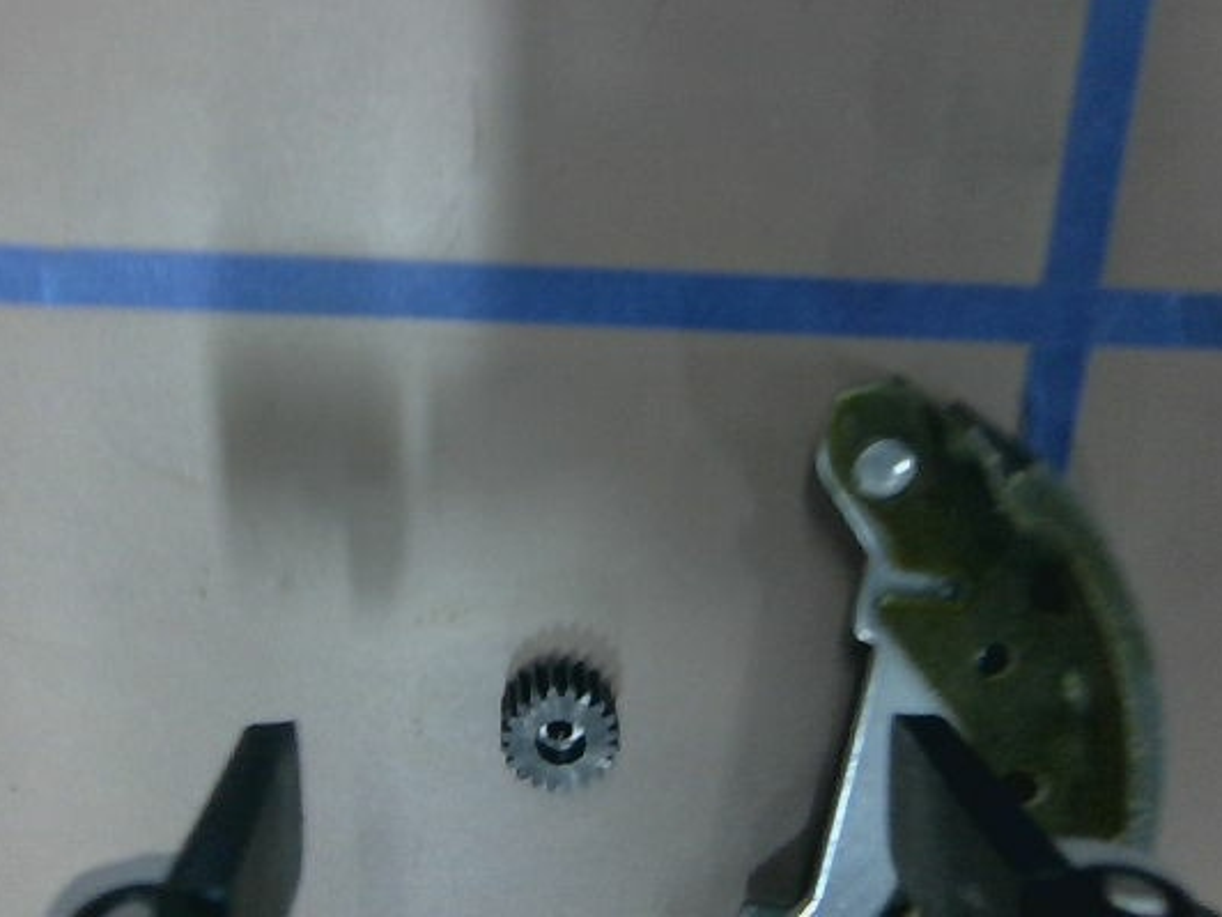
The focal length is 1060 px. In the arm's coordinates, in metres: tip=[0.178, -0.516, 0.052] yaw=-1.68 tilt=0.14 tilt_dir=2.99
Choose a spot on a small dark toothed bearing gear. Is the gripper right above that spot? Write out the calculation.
Small dark toothed bearing gear: at (559, 715)
Spot straight below the gripper: (571, 602)
Offset right in the image ≈ -0.003 m
Offset up in the image ≈ -0.020 m
Image right, in the arm's axes = (cos(yaw), sin(yaw)) = (cos(-1.68), sin(-1.68)) = (-0.109, -0.994)
Image up, in the arm's axes = (-sin(yaw), cos(yaw)) = (0.994, -0.109)
Move = offset right × image right + offset up × image up = -0.003 × (-0.109, -0.994) + (-0.020) × (0.994, -0.109) = (-0.020, 0.005) m
New position = tip + move = (0.178, -0.516) + (-0.020, 0.005) = (0.158, -0.511) m
Distance to move = √((-0.020)² + 0.005²) = 0.021 m
Lined up (within 0.02 m)? 0.021 ≥ 0.02, so no
